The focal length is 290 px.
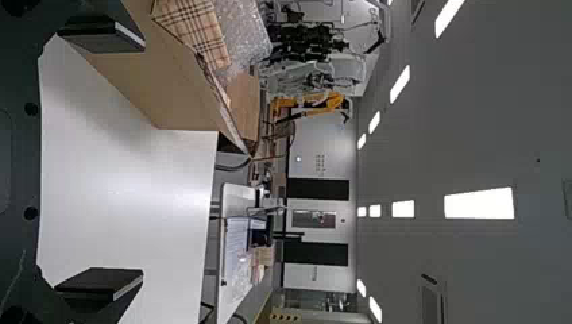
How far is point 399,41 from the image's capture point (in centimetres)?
575.1

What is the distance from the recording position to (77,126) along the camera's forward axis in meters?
0.34

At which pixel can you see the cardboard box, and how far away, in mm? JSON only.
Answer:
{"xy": [162, 81], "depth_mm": 380}

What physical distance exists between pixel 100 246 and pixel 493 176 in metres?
3.15

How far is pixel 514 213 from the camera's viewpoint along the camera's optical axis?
2.36 meters

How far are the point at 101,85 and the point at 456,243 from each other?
3795 mm

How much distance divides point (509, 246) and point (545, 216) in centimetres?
49.0

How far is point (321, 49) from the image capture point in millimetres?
3016

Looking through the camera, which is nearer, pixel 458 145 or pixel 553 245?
pixel 553 245

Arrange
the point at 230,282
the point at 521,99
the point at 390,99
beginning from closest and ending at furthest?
1. the point at 230,282
2. the point at 521,99
3. the point at 390,99

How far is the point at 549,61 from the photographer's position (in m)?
2.07

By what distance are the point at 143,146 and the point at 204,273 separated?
96.3 cm

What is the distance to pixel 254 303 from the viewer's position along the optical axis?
611.5 centimetres

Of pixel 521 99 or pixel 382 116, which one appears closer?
pixel 521 99

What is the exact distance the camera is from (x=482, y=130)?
286.8 centimetres

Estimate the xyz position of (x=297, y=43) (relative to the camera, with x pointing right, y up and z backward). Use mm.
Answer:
(115, 1218, -3029)

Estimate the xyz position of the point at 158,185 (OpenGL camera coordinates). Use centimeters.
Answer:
(-22.1, -4.3, -50.3)

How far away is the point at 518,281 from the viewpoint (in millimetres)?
2290
